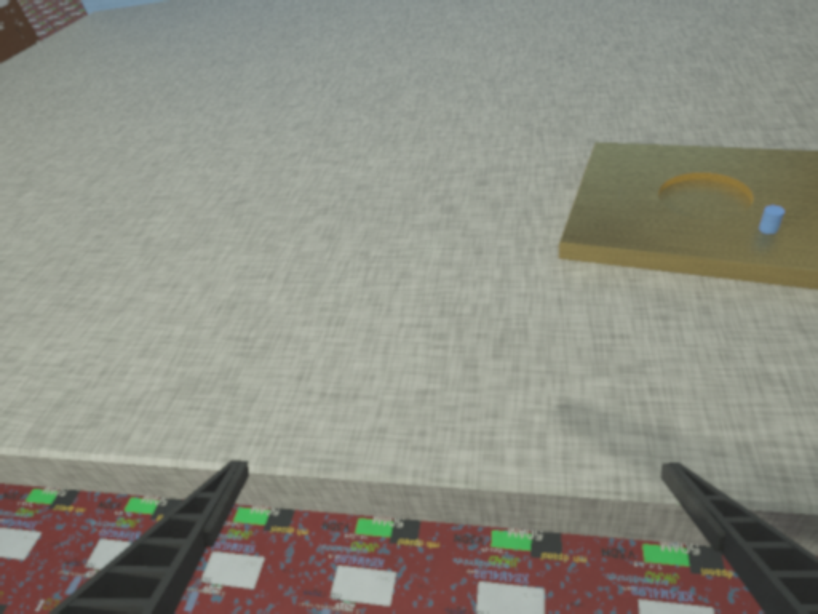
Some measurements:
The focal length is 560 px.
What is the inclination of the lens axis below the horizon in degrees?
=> 42°.
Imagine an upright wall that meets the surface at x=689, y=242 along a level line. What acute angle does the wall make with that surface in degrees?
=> 90°.
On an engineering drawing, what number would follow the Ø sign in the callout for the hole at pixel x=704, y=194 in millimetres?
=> 40mm.
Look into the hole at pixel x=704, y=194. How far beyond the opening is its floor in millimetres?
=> 4mm.
